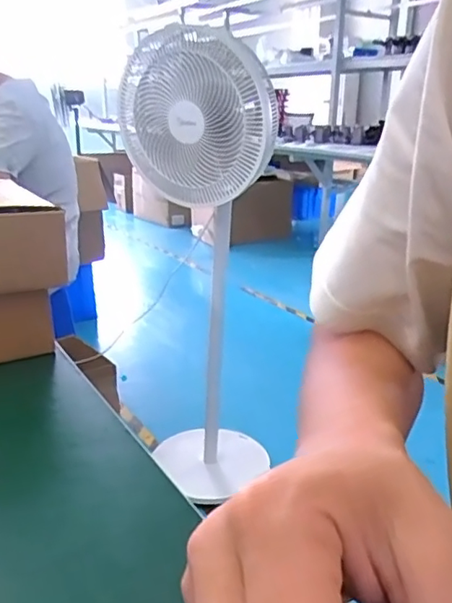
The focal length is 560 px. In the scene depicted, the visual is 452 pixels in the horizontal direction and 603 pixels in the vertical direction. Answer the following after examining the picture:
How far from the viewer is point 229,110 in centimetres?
110.1

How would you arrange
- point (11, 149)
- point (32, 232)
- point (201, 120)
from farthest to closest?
point (11, 149), point (201, 120), point (32, 232)

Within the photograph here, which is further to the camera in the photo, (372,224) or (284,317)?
(284,317)

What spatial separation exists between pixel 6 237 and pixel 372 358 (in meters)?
0.318

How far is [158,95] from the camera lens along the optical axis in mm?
1097

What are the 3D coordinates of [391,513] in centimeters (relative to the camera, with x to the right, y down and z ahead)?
(4.5, 5.7, 14.9)

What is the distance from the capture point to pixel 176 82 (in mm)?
1080

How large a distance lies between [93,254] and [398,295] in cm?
219.4

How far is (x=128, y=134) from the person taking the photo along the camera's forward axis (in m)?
1.116

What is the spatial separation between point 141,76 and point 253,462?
1027mm

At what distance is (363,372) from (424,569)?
0.513ft

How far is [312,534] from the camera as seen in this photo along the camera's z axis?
0.421ft

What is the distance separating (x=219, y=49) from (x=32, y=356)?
745 millimetres

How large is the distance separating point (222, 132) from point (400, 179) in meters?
0.884

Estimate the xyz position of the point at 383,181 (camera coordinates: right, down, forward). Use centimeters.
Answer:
(8.1, -6.1, 29.3)

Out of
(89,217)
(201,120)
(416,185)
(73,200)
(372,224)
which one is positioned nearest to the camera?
(416,185)

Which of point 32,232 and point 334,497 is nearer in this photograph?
point 334,497

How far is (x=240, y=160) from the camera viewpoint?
43.60 inches

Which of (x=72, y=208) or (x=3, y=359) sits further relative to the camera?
(x=72, y=208)

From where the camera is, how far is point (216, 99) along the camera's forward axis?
109.6 centimetres

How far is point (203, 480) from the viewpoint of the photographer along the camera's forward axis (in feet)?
4.874

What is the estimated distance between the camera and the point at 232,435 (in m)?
1.671

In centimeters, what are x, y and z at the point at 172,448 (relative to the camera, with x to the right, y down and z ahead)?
(-15.6, 42.5, 160.7)
